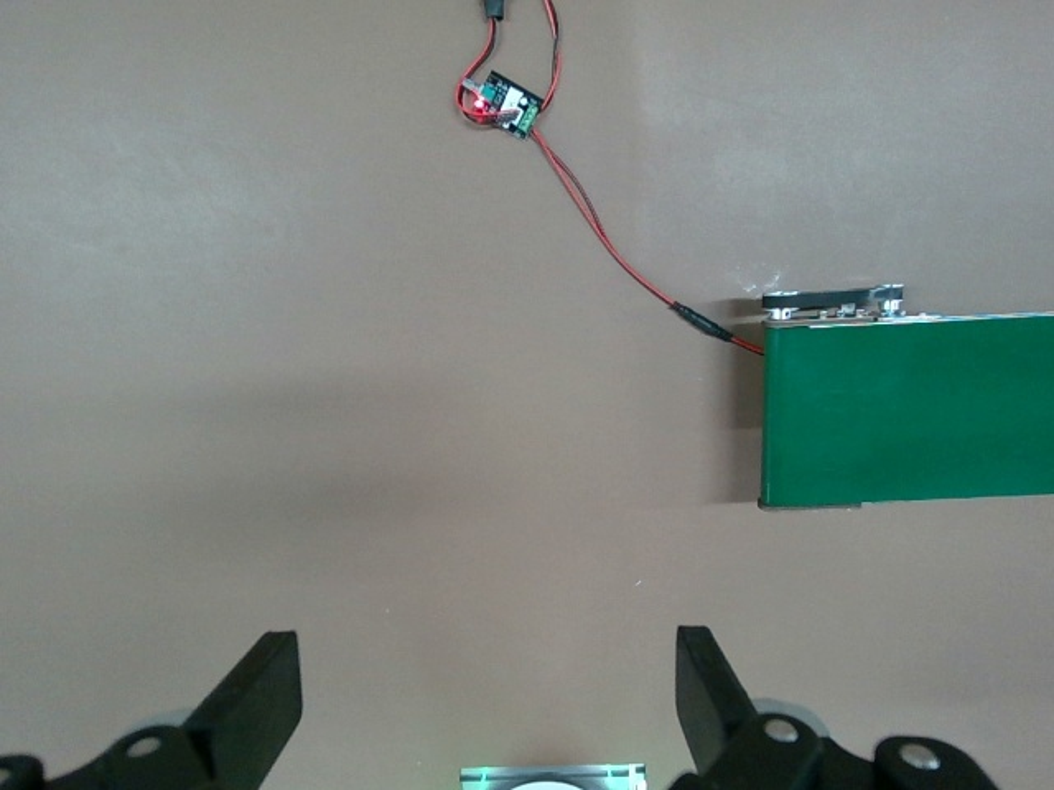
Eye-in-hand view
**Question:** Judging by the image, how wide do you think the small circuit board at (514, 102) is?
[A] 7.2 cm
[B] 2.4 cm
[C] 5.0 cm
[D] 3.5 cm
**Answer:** D

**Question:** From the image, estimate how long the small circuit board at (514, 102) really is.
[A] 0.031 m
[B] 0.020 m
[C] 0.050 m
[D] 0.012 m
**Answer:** C

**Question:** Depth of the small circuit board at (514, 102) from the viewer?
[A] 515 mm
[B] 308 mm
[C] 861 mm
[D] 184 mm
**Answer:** A

